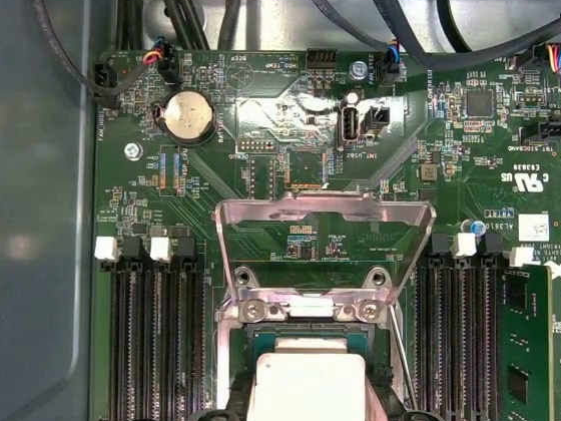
Would you say the motherboard located at (467, 178) or the spot at pixel (364, 36) is farther from the camera?
That's the motherboard located at (467, 178).
Which is the far one, the spot at pixel (373, 12) or the spot at pixel (25, 305)?
The farther one is the spot at pixel (373, 12).
Report the depth value at the hold-down plate located at (322, 213). (Unit: centimetres) Round it.
The hold-down plate located at (322, 213) sits about 17 cm away.
Kindly provide the distance between the hold-down plate located at (322, 213) and the spot at pixel (195, 409). (Unit: centimetres) Round it.
Around 10 cm, point to point.
How far off is the spot at pixel (42, 108) from whoever took this picture, in centimetres? Round it.
Depth: 14 cm.
